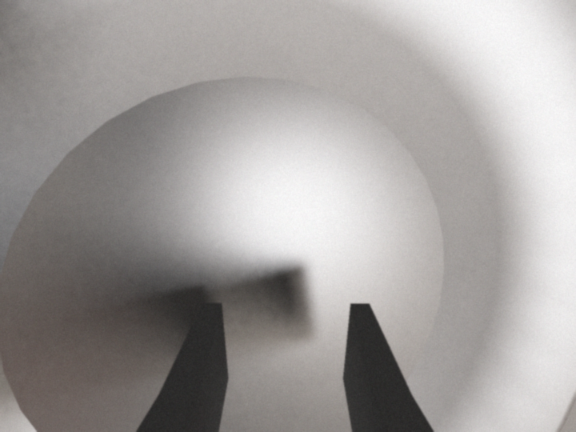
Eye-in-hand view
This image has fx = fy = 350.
**Question:** What distance separates the plate at pixel (287, 206) from the camera (inches)? Number only.
**Answer:** 3.4

**Question:** Is the gap between the camera and the spot at (198, 148) smaller than 6 inches? Write 1 for yes and 0 for no.
**Answer:** 1

**Question:** Compute the depth of the spot at (262, 112) in camera coordinates. Give it in inches. Number only.
**Answer:** 3.1

**Question:** what is distance between the spot at (440, 159) and the spot at (175, 210)
Give it in inches. Number only.
**Answer:** 2.7

**Question:** depth from camera for the spot at (562, 93)
Give it in inches. Number only.
**Answer:** 3.3

**Question:** The spot at (532, 166) — depth (inches)? Number only.
**Answer:** 3.7

**Question:** depth from camera for the spot at (318, 218)
Give it in inches. Number only.
**Answer:** 3.5

**Question:** What distance separates the spot at (175, 210) from the camera (inches)? Number only.
**Answer:** 3.0

